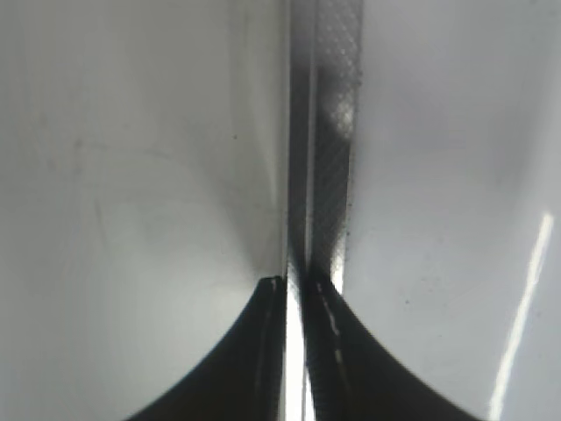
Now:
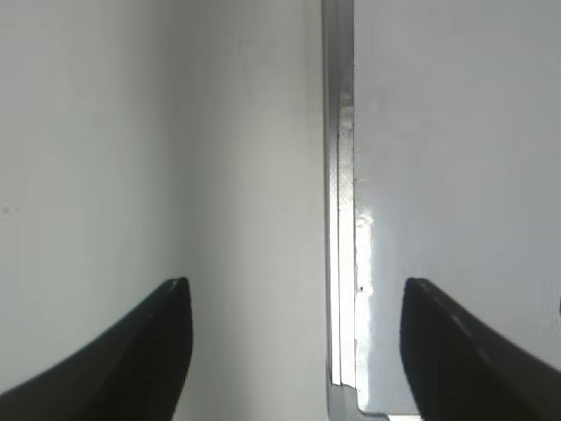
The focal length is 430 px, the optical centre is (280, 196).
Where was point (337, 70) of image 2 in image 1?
[343, 223]
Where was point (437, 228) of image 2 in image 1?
out of view
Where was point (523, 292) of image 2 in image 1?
out of view
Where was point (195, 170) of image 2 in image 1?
[23, 401]
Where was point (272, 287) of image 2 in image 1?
out of view
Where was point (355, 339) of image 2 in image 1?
out of view
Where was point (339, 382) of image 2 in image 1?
out of view
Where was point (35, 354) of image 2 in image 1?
out of view
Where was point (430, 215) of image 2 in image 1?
out of view
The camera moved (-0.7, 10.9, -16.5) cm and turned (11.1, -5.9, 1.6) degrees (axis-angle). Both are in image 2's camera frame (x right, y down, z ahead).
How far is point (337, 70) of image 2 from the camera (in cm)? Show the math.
Match in image 1: (343, 223)
Lens distortion: small
With the camera's turn undone = (343, 223) rotated by (-11.1, 5.9, -1.6) degrees = (394, 308)
Shift in y = 308 − 70 = 238 px
Pixels from centre = 308 − 196 = 112 px
Depth = (focal length × move down − pixels from centre × move ahead) ÷ shift = (430 × 10.9 − 112 × (-16.5)) ÷ 238 = (4687 − (-1848)) ÷ 238 = 6535 ÷ 238 = 27.5 cm
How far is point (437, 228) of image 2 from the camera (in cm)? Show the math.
Match in image 1: out of view, so can't triangulate
Estimated depth ≈ 29.1 cm
